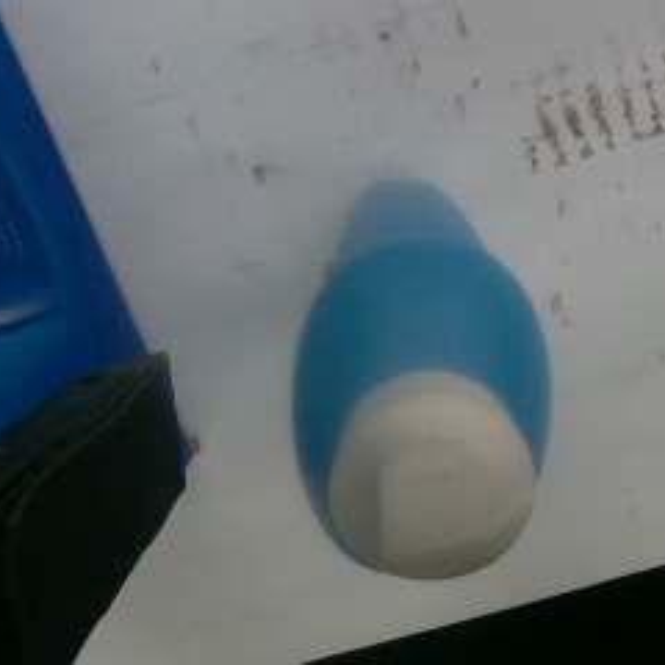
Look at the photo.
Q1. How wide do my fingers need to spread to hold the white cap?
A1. Around 3 cm, I'd say.

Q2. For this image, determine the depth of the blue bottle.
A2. It's roughly 9 cm from the lens.

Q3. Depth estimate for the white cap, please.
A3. The camera is 9 cm from the white cap.

